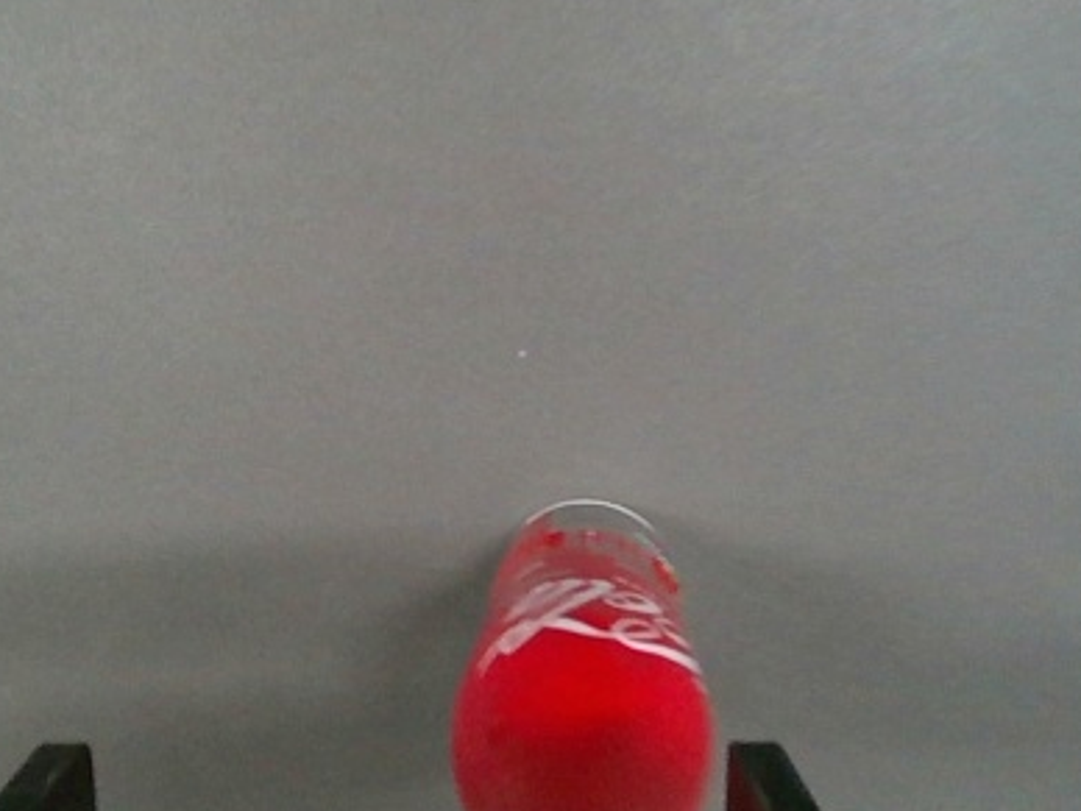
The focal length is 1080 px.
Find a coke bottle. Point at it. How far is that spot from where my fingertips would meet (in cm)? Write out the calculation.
Where the fingertips would meet: at (399, 763), depth ≈ 15.5 cm
Coke bottle: at (580, 706), depth ≈ 18.3 cm
Forward = object depth − fingertip depth = 18.3 − 15.5 = 2.8 cm
Right of the fingertips ≈ 2.9 cm
Down from the fingertips ≈ 0.0 cm
Total distance = √(forward² + right² + down²) = √(2.8² + 2.9² + 0.0²) = 4.0 cm
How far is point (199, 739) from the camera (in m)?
0.325
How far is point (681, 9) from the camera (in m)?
0.292
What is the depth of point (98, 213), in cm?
31.1
